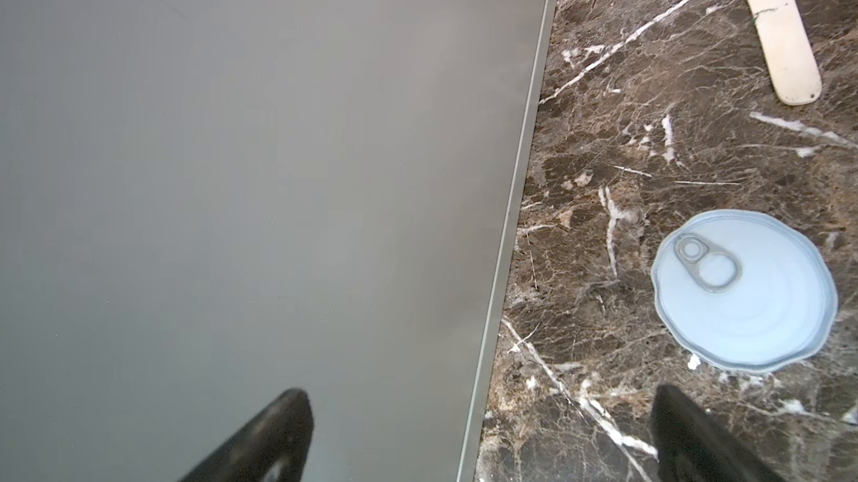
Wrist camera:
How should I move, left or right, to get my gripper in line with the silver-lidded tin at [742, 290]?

right

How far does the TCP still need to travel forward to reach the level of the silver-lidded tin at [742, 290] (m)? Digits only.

0.08

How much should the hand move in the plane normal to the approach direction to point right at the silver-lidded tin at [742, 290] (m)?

0.13 right, 0.03 down

